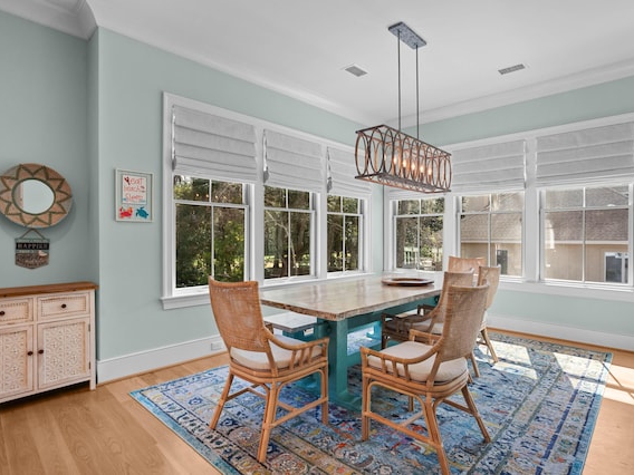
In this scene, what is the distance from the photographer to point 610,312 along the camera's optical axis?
13.7 feet

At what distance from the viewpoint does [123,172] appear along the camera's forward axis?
131 inches

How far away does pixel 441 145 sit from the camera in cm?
556

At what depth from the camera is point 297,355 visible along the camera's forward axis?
2330mm

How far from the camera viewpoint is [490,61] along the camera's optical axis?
400cm

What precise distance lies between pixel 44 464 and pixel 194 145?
110 inches

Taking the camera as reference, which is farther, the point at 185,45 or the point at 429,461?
the point at 185,45

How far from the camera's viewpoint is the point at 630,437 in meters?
2.34

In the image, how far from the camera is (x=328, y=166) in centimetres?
526

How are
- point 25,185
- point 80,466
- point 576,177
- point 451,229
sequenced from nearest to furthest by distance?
1. point 80,466
2. point 25,185
3. point 576,177
4. point 451,229

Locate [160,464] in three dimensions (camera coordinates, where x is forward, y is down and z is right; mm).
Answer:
(2063, 1269, -876)

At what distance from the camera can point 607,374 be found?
3.36 metres

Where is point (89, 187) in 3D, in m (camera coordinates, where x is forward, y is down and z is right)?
(3.41, -0.46, -2.10)

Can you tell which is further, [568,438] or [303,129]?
[303,129]

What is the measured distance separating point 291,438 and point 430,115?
16.1 ft

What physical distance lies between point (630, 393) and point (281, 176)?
393 cm

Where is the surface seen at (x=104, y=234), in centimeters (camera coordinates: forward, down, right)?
(322, -2, -186)

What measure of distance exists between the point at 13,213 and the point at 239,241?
204 centimetres

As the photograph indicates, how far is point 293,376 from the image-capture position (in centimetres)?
225

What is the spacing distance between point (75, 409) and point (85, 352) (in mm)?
461

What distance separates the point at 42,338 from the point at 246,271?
79.3 inches

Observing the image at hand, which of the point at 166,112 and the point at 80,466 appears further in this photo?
the point at 166,112

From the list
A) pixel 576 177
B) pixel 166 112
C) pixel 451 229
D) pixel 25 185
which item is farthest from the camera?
pixel 451 229
